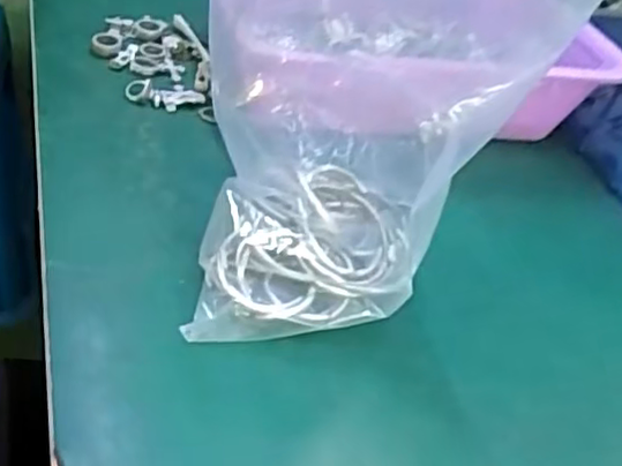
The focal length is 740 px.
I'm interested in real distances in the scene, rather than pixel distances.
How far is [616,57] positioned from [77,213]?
41.9 cm

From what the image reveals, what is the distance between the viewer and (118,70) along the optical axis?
592 mm

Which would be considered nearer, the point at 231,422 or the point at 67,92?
the point at 231,422

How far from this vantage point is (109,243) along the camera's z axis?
44.0 centimetres

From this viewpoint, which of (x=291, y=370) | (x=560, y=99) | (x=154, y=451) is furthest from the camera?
(x=560, y=99)

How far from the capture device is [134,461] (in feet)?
1.115

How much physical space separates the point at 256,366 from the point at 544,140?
363 mm

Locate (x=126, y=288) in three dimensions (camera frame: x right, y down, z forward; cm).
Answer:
(-10.8, 3.3, 42.2)

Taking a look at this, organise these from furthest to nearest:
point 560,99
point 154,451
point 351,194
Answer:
point 560,99 > point 351,194 > point 154,451

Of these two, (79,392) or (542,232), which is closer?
(79,392)

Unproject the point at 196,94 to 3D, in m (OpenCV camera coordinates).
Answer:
(-0.094, -0.113, 0.594)

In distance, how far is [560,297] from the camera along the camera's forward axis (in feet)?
1.708

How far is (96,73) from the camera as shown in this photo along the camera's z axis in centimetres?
58.7

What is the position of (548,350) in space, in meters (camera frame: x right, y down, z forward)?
(0.134, 0.069, 0.481)

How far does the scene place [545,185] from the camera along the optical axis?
0.618 m

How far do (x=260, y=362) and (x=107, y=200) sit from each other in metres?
0.155

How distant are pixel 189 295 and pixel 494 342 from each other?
180mm

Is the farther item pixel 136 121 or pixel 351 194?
pixel 136 121

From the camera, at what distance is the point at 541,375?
46.3 centimetres

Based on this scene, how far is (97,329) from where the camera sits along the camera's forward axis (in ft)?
1.285

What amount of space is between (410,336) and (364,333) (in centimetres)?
2.8

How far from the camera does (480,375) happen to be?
0.447 meters

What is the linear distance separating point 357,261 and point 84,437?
7.41 inches
